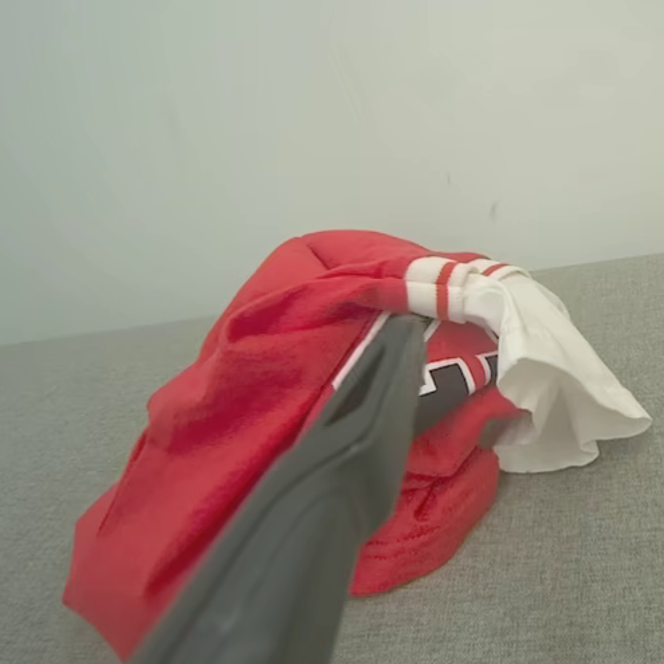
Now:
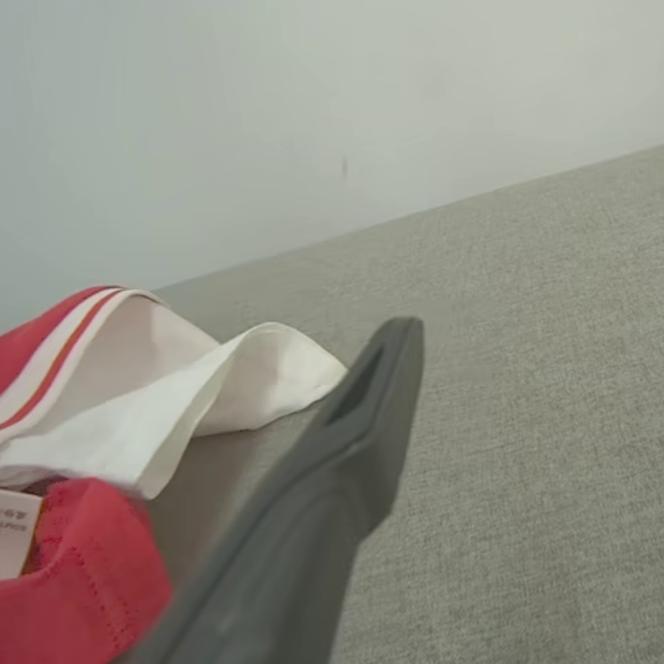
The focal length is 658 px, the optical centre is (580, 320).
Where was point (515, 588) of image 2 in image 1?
out of view
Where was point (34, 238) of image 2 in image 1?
[211, 238]
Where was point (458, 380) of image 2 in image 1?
[631, 451]
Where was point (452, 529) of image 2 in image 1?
[633, 603]
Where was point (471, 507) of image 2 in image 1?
[651, 585]
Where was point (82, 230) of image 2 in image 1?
[254, 237]
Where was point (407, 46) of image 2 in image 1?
[577, 109]
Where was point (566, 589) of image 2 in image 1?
out of view
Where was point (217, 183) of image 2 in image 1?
[382, 212]
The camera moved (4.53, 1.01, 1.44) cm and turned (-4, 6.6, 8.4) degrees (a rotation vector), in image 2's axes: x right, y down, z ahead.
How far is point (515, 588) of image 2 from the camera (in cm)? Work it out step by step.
Same point in image 1: out of view, so can't triangulate
Estimated depth ~ 18.8 cm
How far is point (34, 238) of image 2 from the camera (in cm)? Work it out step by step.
Same point in image 1: (211, 238)
Lens distortion: too large to triangulate
Estimated depth ~ 57.2 cm
